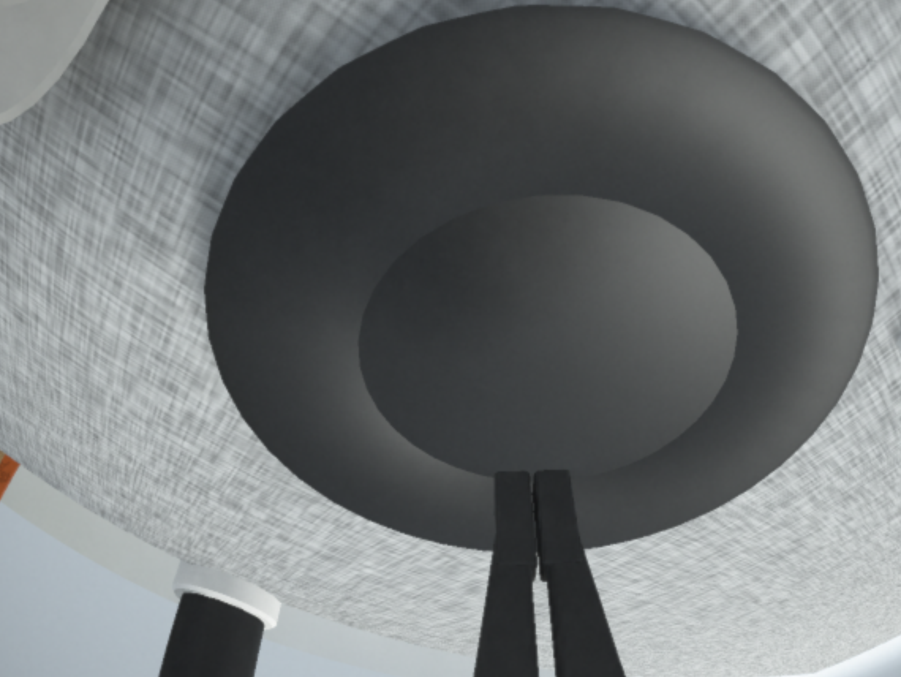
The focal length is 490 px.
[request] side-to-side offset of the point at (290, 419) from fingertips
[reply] left by 0.076 m
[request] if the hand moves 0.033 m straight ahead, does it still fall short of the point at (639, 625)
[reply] yes
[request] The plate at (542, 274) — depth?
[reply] around 0.125 m
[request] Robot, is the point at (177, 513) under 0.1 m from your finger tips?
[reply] no
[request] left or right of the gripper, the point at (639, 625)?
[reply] right
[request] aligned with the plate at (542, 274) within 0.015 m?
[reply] no
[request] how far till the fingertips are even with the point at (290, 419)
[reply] around 0.037 m
